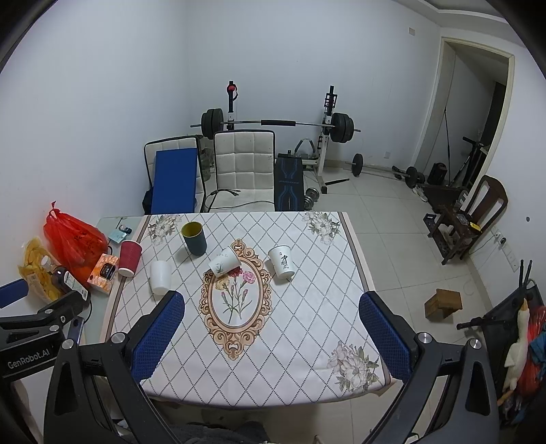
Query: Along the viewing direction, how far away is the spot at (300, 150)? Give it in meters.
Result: I'd say 2.446 meters.
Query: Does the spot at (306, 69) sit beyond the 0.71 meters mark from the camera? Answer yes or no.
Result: yes
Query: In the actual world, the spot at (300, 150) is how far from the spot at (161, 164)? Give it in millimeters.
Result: My estimate is 1734 millimeters.
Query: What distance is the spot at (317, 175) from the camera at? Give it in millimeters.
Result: 2403 millimeters.
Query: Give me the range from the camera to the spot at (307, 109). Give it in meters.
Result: The camera is 2.095 meters from the spot at (307, 109).
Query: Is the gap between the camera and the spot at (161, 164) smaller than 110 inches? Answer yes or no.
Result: yes
